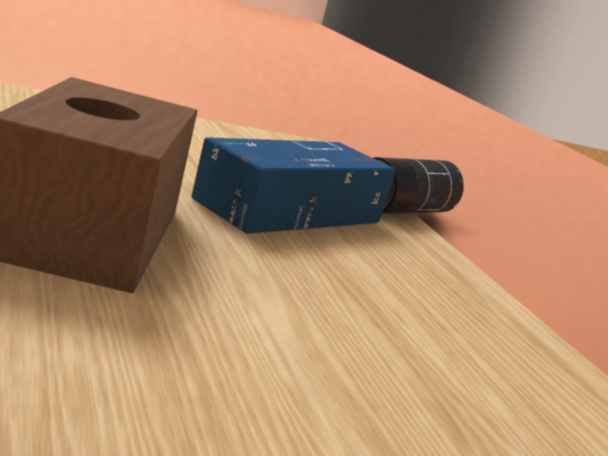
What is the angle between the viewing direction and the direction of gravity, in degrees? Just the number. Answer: 72
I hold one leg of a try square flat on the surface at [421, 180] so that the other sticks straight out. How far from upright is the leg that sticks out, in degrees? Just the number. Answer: 57
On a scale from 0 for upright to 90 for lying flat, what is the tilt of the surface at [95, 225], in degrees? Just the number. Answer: 0
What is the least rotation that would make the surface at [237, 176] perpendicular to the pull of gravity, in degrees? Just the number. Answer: 90
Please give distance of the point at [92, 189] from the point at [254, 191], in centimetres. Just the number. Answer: 8
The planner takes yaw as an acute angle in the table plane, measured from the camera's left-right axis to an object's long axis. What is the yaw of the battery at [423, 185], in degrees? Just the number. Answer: 40
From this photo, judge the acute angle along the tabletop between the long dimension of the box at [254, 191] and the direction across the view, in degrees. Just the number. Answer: 44
